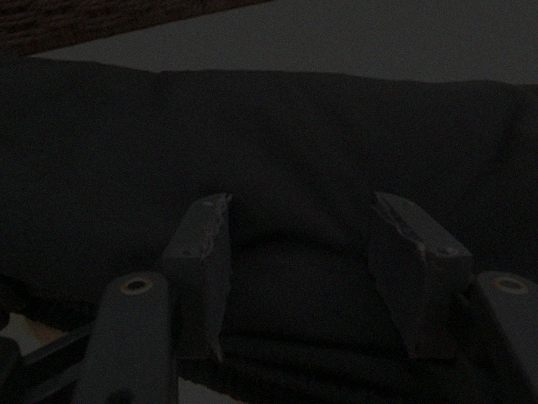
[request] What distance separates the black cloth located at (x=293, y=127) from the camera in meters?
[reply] approx. 0.140 metres
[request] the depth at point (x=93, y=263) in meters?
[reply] approx. 0.110 metres
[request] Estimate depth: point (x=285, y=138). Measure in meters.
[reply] approx. 0.135 metres
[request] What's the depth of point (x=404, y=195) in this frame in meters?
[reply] approx. 0.120 metres
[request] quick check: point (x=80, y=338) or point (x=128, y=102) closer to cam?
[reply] point (x=80, y=338)
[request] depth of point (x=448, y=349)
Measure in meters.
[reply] approx. 0.074 metres
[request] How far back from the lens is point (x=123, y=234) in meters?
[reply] approx. 0.113 metres
